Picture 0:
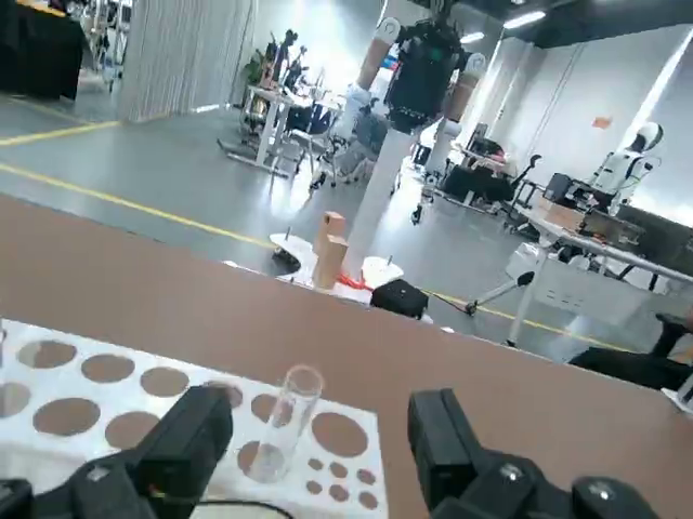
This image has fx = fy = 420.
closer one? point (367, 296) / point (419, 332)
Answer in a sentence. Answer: In this photo, of point (367, 296) and point (419, 332), the one closer to the camera is point (419, 332).
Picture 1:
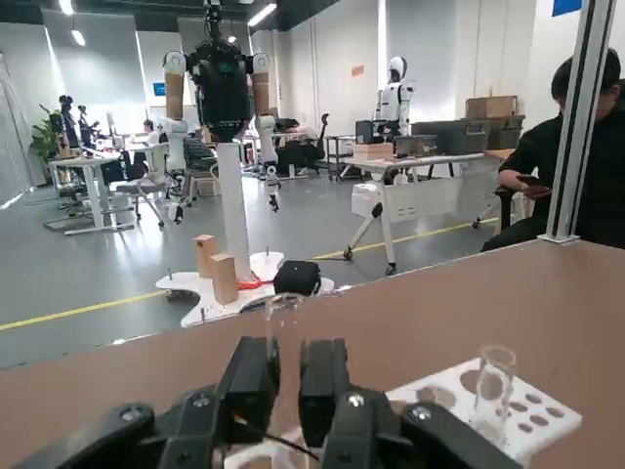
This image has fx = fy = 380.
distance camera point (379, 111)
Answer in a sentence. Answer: Point (379, 111) sits 3.95 meters from the camera.
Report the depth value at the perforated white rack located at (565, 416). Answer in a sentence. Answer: Looking through the camera, the perforated white rack located at (565, 416) is about 0.21 meters away.
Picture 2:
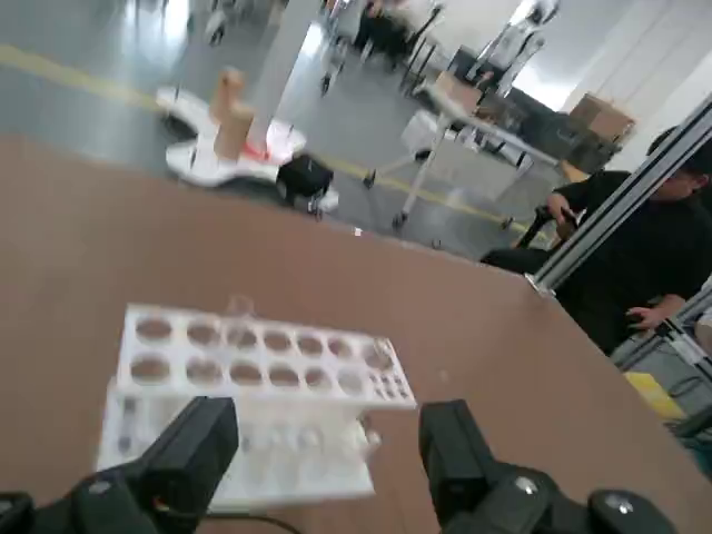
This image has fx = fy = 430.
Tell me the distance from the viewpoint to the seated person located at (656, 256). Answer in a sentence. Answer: The estimated depth of the seated person located at (656, 256) from the camera is 1.51 meters.
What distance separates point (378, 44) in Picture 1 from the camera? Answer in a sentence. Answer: Looking through the camera, point (378, 44) in Picture 1 is about 5.75 meters away.
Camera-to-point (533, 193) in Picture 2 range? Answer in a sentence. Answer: The camera sees point (533, 193) in Picture 2 at a depth of 2.88 meters.
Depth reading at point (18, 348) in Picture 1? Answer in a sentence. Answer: The estimated depth of point (18, 348) in Picture 1 from the camera is 1.88 meters.
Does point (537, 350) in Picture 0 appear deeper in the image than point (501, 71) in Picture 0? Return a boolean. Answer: false
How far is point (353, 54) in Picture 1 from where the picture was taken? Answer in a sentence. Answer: In camera coordinates, point (353, 54) in Picture 1 has a depth of 6.12 meters.
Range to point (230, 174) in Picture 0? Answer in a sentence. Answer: By my estimate, point (230, 174) in Picture 0 is 3.80 meters from the camera.
